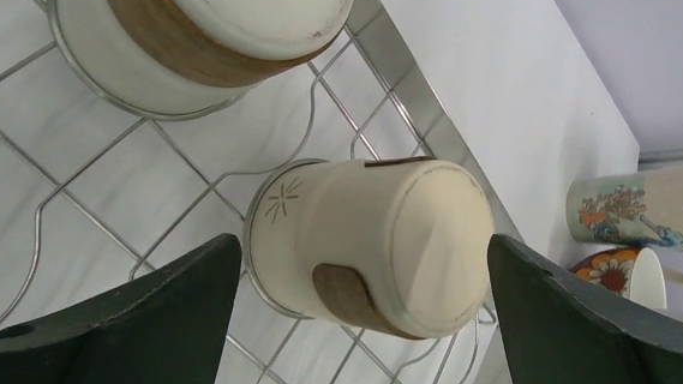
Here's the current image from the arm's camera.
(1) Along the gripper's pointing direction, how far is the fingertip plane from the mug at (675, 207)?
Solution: About 186 millimetres along the axis.
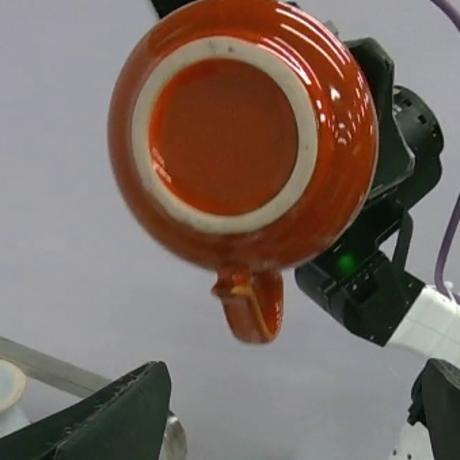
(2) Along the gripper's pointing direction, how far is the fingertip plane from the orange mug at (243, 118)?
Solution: About 46 millimetres along the axis.
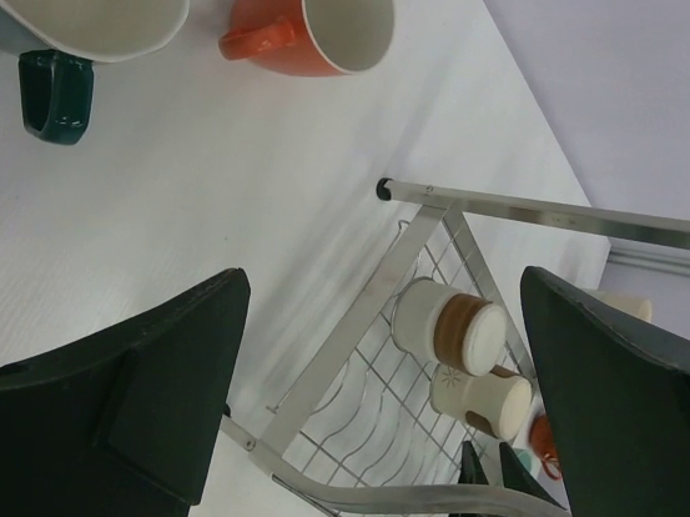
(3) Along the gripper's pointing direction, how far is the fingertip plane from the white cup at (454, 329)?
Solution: About 115 millimetres along the axis.
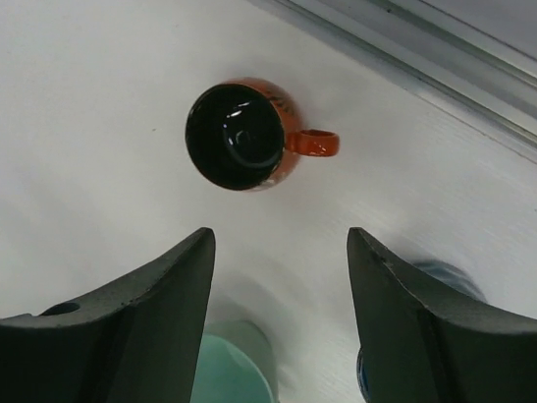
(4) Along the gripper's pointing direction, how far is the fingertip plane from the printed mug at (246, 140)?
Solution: About 141 millimetres along the axis.
